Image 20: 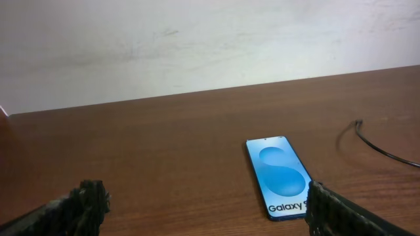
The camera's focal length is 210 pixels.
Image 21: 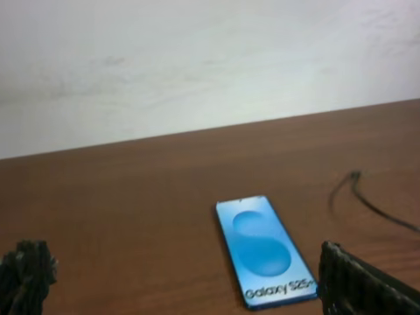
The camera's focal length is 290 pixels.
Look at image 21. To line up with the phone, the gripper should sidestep right.
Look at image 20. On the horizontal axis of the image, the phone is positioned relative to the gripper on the right.
